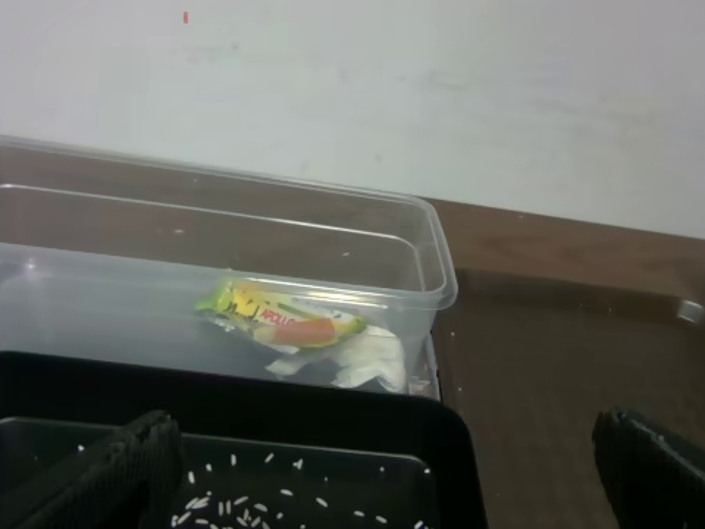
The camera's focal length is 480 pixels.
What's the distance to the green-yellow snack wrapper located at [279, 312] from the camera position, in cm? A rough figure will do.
26
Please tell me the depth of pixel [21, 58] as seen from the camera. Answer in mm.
542
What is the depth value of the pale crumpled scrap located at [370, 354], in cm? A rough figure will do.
28
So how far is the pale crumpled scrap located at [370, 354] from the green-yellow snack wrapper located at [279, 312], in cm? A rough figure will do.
6
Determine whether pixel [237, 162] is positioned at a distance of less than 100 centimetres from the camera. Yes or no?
Yes.
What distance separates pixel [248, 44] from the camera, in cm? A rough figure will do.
53
